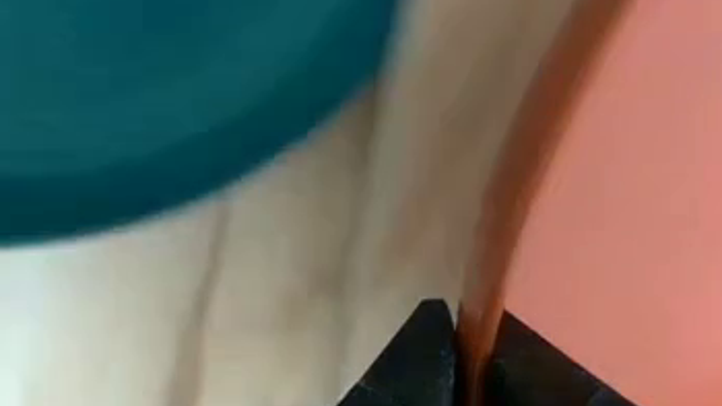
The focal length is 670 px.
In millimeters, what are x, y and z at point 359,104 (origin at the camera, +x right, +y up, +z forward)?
(0, 27, 183)

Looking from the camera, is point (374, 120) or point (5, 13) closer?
point (5, 13)

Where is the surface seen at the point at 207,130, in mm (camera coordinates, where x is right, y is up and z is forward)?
(-38, 18, 171)

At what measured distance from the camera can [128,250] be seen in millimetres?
181

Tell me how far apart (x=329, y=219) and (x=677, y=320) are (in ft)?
0.32

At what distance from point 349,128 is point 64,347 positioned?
0.322 feet

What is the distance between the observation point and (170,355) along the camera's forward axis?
0.20 meters

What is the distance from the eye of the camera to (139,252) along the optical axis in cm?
18.3

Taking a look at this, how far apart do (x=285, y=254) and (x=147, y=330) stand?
44 millimetres

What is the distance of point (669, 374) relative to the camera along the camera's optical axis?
144mm

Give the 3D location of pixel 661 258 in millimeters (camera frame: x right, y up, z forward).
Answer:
(59, -11, 128)

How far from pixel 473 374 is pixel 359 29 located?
0.11 meters

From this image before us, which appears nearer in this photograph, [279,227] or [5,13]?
[5,13]

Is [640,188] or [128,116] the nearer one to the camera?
[640,188]

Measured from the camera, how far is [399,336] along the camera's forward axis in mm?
89

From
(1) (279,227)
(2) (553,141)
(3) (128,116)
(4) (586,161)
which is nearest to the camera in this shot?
(2) (553,141)

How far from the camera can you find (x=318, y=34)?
171 millimetres

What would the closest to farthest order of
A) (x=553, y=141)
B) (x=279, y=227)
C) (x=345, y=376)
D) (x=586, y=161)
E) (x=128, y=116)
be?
(x=553, y=141) → (x=586, y=161) → (x=128, y=116) → (x=279, y=227) → (x=345, y=376)

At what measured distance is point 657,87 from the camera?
10.8cm

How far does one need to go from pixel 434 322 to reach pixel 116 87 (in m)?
0.11

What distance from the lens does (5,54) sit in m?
0.15

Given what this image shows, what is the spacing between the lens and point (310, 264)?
198 millimetres

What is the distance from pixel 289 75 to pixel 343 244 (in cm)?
5.3
